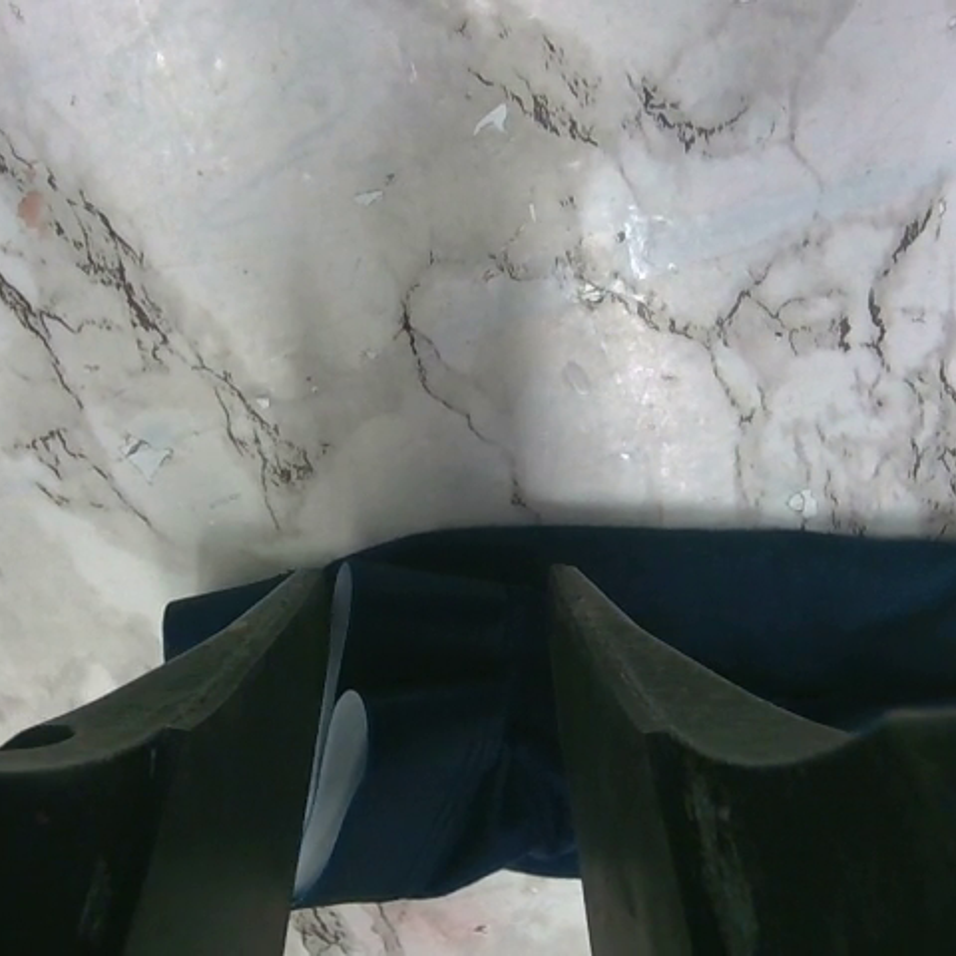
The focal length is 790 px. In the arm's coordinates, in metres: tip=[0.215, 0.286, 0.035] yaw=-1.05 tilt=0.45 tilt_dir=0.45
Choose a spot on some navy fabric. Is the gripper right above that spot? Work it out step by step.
Navy fabric: at (841, 628)
Going straight down, the gripper lands at: (435, 534)
Offset right in the picture ≈ 0.086 m
Offset up in the picture ≈ -0.019 m
Picture right, in the arm's axes = (cos(yaw), sin(yaw)) = (cos(-1.05), sin(-1.05)) = (0.498, -0.867)
Picture up, in the arm's axes = (-sin(yaw), cos(yaw)) = (0.867, 0.498)
Move = offset right · picture right + offset up · picture up = 0.086 · (0.498, -0.867) + (-0.019) · (0.867, 0.498) = (0.026, -0.084) m
New position = tip + move = (0.215, 0.286) + (0.026, -0.084) = (0.241, 0.202) m
Length of the move = √(0.026² + (-0.084)²) = 0.088 m
Lined up (within 0.02 m)? 0.088 ≥ 0.02, so no
